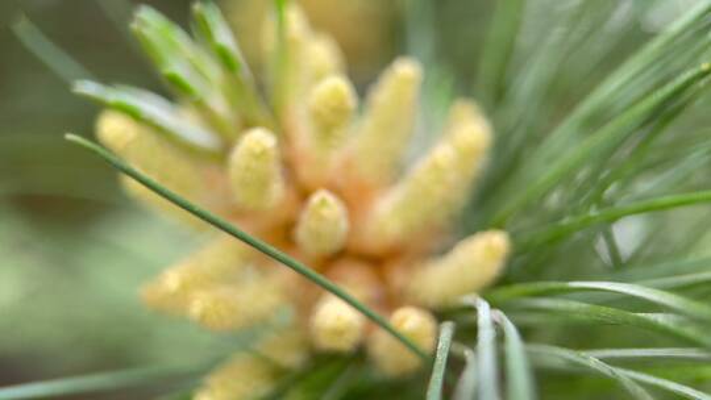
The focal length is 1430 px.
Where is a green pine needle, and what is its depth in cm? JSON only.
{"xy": [250, 242], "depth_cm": 14.7}
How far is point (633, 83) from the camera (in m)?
0.17
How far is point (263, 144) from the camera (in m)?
0.17
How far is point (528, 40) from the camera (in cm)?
22.1
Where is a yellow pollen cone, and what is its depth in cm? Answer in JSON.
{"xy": [433, 182], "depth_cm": 17.5}
